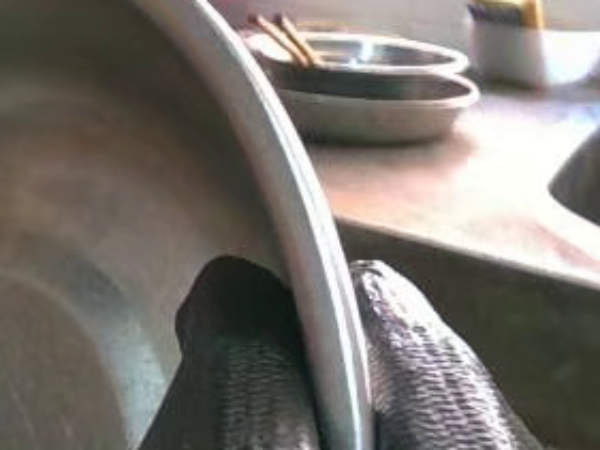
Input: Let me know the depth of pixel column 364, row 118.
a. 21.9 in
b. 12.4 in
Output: a
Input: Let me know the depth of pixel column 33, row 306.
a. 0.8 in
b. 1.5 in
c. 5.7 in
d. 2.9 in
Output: c
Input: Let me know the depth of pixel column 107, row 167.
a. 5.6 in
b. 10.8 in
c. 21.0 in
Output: a
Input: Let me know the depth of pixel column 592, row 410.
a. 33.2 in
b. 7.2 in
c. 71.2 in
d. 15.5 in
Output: d
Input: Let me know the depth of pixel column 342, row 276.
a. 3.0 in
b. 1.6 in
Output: a
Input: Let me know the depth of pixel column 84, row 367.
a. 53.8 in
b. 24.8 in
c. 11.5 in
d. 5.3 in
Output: d
